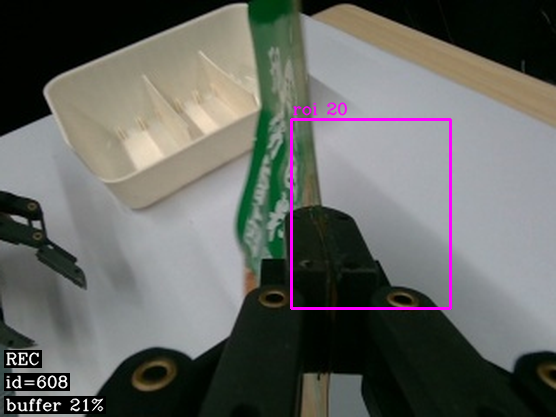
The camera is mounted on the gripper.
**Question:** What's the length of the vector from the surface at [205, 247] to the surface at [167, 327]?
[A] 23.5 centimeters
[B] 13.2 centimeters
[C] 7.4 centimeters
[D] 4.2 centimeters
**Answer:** C

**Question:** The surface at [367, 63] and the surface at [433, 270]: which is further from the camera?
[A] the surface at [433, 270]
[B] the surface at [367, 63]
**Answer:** B

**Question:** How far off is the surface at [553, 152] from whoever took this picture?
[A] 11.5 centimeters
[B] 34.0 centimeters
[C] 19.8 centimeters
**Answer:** B

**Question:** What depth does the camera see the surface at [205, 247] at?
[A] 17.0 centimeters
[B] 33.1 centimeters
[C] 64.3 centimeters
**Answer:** B

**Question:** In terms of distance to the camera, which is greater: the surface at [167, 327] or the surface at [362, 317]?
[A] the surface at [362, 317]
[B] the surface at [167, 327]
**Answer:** B

